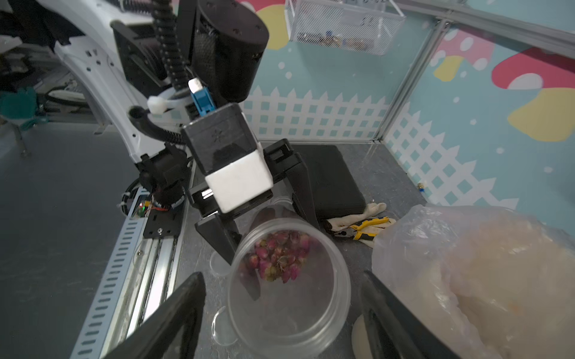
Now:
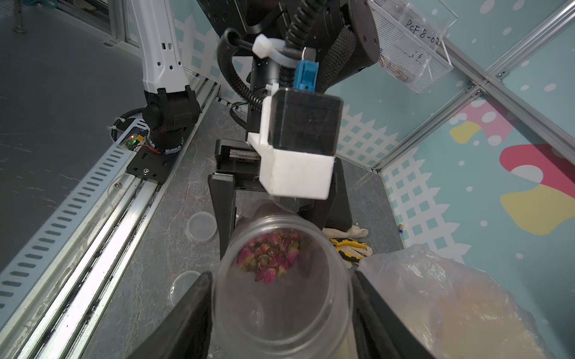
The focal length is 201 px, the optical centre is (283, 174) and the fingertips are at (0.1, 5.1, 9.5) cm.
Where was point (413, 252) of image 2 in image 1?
[413, 215]
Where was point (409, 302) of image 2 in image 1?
[418, 267]
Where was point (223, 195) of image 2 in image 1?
[214, 232]
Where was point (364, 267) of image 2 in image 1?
[378, 244]
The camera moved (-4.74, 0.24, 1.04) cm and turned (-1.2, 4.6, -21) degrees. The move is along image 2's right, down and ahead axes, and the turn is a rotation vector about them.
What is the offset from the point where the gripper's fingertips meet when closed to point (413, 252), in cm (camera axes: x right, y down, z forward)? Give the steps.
Match in image 1: (413, 215)
Lens distortion: small
Without the rotation = (413, 215) rotated by (1.2, -4.6, 21) degrees = (370, 248)
Shift in x = 370 - 413 = -43 px
Pixels from centre = 370 - 283 = 87 px
Depth = (focal length · move right - pixels from centre · move ahead) / shift = (201 · (-4.74) - 87 · 1.04) / (-43) = (-952.74 - 90.48) / (-43) = -1043.22 / (-43) = 24.3 cm
Right of the camera ≈ 15.8 cm
Down from the camera ≈ 8.8 cm
Offset = (right, down, depth) - fingertips = (15.8, 8.8, 24.3) - (0.1, 5.1, 9.5) = (15.7, 3.7, 14.8) cm
Between the fingers? no
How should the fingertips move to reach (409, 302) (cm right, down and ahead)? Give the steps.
Match in image 1: (418, 267)
Lens distortion: small
Without the rotation = (418, 267) rotated by (1.2, -4.6, 21) degrees = (356, 295)
Shift in x = 356 - 409 = -53 px
Pixels from centre = 356 - 283 = 73 px
Depth = (focal length · move right - pixels from centre · move ahead) / shift = (201 · (-4.74) - 73 · 1.04) / (-53) = (-952.74 - 75.92) / (-53) = -1028.66 / (-53) = 19.4 cm
Right of the camera ≈ 12.3 cm
Down from the camera ≈ 11.6 cm
Offset = (right, down, depth) - fingertips = (12.3, 11.6, 19.4) - (0.1, 5.1, 9.5) = (12.2, 6.5, 9.9) cm
Between the fingers? no
